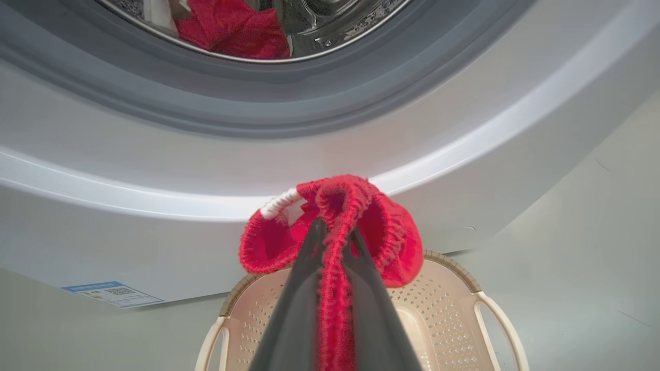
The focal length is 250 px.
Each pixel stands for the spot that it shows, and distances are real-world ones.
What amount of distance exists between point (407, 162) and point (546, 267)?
39.9 cm

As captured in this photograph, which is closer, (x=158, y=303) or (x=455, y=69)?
(x=455, y=69)

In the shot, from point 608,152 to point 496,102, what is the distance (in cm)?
71.7

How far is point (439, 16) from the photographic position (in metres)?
0.139

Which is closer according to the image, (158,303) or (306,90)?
(306,90)

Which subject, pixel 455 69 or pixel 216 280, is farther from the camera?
pixel 216 280

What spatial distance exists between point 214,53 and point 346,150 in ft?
0.390

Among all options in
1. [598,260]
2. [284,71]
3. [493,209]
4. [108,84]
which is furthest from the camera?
[598,260]

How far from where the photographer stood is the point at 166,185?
185 mm

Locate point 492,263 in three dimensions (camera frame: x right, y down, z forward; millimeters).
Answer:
(274, 136, 416)

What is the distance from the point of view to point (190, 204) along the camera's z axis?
7.78 inches

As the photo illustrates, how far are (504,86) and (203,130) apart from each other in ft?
0.646

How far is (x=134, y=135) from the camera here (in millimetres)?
147

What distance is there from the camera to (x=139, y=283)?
271 mm

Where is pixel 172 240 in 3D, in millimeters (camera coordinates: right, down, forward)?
(-132, 50, 214)

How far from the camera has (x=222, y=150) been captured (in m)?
0.168

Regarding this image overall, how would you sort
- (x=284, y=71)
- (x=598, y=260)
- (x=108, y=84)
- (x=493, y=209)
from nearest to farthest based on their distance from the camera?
(x=108, y=84) < (x=284, y=71) < (x=493, y=209) < (x=598, y=260)

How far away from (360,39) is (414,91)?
0.061 metres

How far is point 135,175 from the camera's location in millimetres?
172

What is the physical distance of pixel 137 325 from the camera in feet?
1.141

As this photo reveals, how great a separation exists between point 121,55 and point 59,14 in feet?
0.108

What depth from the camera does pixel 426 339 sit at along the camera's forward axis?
326 millimetres

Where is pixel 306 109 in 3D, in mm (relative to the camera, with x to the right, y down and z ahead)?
(-14, -45, 157)
